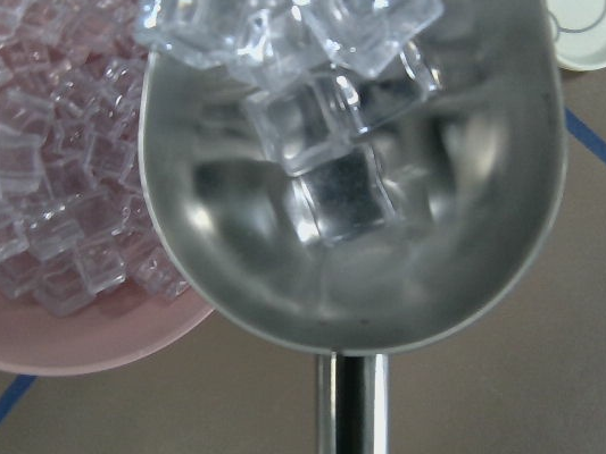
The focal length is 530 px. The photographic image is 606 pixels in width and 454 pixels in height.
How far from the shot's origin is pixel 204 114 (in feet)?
0.454

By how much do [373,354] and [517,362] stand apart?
26.1cm

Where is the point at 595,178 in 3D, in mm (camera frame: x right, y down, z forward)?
(183, -30, 327)

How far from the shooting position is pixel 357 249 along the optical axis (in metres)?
0.135

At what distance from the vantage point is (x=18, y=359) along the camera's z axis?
236 mm

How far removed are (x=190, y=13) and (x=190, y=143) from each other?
0.106ft

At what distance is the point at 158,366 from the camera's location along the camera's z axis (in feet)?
1.078

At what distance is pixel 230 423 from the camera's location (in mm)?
333

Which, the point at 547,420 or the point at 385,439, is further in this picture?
the point at 547,420

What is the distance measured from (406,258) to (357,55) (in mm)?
55

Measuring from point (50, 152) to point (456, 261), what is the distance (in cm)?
21.6

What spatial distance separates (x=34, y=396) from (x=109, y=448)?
5.7 centimetres

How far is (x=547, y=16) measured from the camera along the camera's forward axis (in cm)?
13.6

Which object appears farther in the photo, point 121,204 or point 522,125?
point 121,204

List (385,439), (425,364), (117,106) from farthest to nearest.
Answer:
(425,364) → (117,106) → (385,439)

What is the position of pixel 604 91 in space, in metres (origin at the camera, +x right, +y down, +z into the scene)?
(0.186, -0.084, 0.322)

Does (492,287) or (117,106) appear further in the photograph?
(117,106)

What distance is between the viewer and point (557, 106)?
129 millimetres

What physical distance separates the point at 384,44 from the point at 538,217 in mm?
59

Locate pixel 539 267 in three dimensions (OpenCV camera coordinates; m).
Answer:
(0.149, 0.025, 0.331)

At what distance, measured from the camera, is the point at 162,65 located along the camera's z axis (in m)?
0.130

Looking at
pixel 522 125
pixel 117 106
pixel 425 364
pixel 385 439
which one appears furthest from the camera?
pixel 425 364

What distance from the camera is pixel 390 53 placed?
0.452 feet
